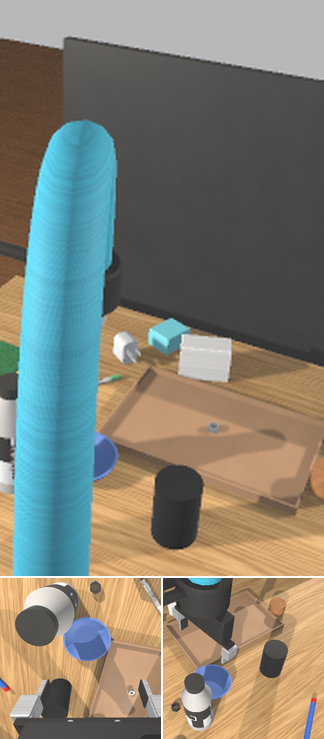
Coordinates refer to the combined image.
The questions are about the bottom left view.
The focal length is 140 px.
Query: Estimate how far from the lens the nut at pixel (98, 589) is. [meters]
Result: 0.214 m
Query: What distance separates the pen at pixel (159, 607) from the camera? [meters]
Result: 0.221 m
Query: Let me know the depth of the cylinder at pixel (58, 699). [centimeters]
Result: 27.0 cm
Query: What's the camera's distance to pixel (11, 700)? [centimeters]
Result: 36.3 cm
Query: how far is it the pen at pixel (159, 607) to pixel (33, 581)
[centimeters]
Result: 20.4 cm
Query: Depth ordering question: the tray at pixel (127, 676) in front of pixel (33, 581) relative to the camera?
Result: No
